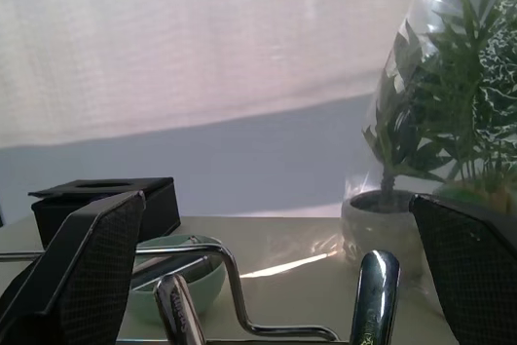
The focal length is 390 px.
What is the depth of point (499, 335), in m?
0.068
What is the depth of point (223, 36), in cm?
77.6
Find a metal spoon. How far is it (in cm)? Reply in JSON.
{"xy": [372, 318], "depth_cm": 10.5}
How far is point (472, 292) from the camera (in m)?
0.076
